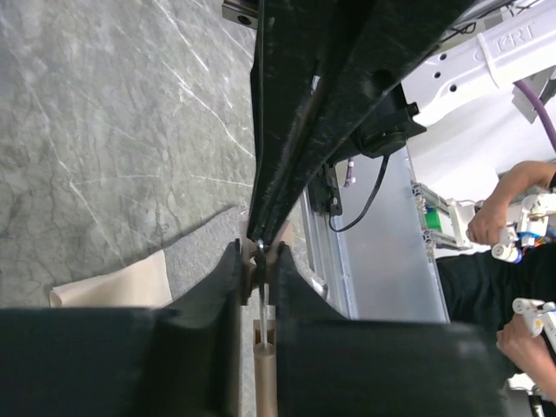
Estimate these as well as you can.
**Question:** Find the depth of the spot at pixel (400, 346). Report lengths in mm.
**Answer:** 32 millimetres

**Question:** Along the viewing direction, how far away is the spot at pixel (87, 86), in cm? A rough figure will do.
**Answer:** 24 centimetres

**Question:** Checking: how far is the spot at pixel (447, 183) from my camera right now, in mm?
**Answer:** 1934 millimetres

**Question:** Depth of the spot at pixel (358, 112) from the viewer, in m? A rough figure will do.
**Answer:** 0.10 metres

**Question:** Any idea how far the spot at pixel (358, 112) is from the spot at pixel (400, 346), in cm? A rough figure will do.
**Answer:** 8 centimetres

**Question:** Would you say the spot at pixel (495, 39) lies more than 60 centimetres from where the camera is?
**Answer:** no

